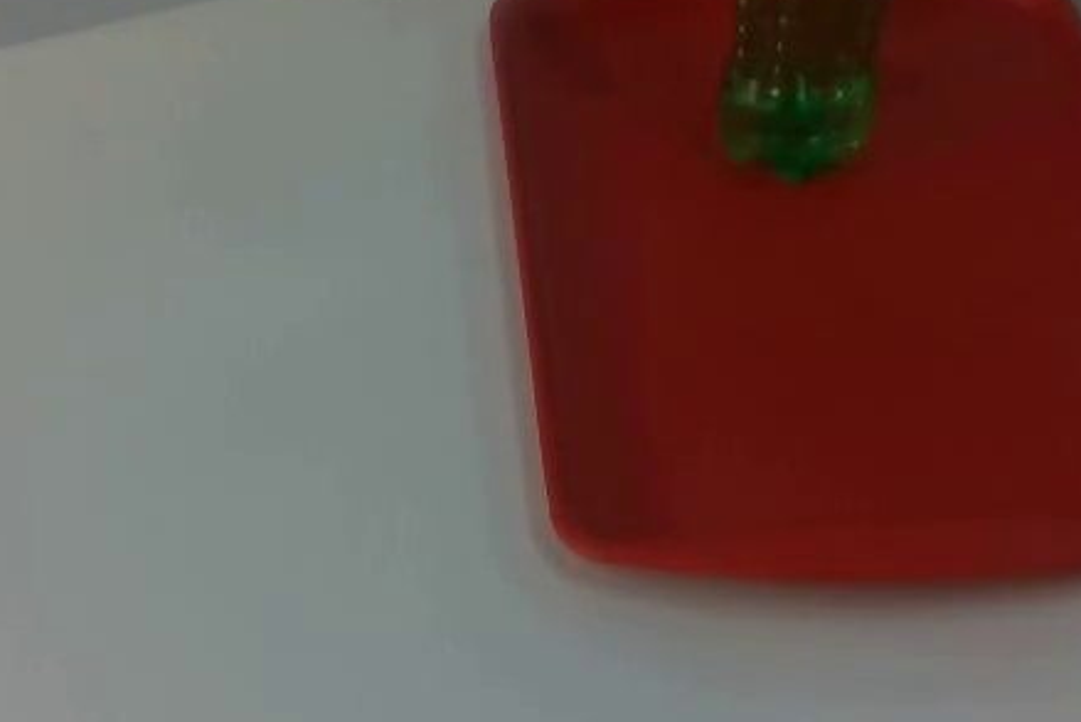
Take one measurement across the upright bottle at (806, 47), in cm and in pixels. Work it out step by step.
Actual size ~ 5.4 cm
Edge pixels: (734, 40), (876, 55)
Size in the image = sqrt((876 - 734)**2 + (55 - 40)**2) = 143 px
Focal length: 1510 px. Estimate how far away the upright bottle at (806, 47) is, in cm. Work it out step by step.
Distance from the camera = focal length * actual size / size in the image = 1510 * 5.4 / 143 = 57.0 cm
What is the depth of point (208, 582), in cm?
50.2
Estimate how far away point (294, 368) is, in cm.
56.6
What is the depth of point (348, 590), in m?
0.496
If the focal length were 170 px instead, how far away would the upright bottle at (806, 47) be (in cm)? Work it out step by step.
Distance from the camera = focal length * actual size / size in the image = 170 * 5.4 / 143 = 6.4 cm
